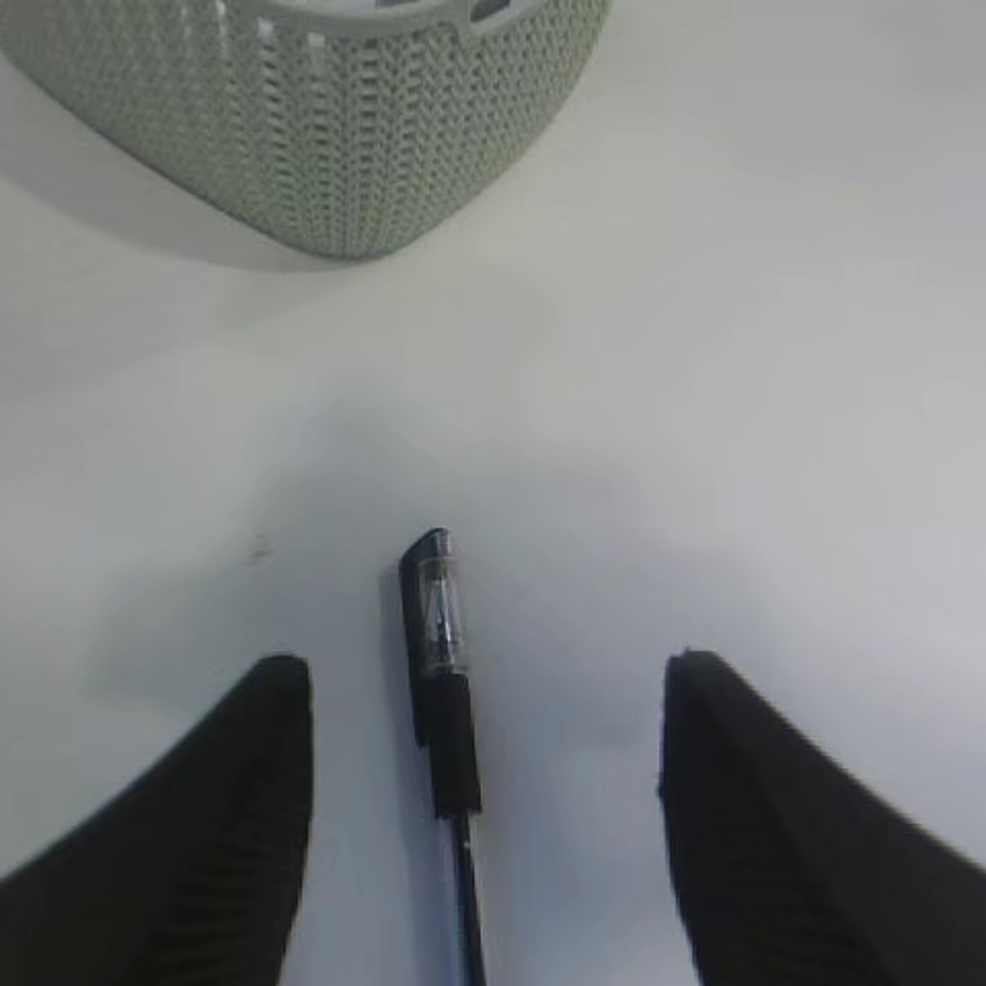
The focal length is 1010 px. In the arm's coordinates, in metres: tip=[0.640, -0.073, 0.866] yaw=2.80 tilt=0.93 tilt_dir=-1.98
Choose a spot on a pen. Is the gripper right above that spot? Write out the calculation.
Pen: pixel (446, 709)
Spot straight below the gripper: (435, 881)
Gap right in the picture ≈ 0.001 m
Gap up in the picture ≈ 0.035 m
Picture right, in the arm's axes = (cos(yaw), sin(yaw)) = (cos(2.80), sin(2.80)) = (-0.942, 0.335)
Picture up, in the arm's axes = (-sin(yaw), cos(yaw)) = (-0.335, -0.942)
Move = gap right × picture right + gap up × picture up = 0.001 × (-0.942, 0.335) + 0.035 × (-0.335, -0.942) = (-0.013, -0.033) m
Goal = tip + move = (0.640, -0.073) + (-0.013, -0.033) = (0.627, -0.106) m
Distance to move = √((-0.013)² + (-0.033)²) = 0.035 m
Lined up (within 0.02 m)? 0.035 ≥ 0.02, so no
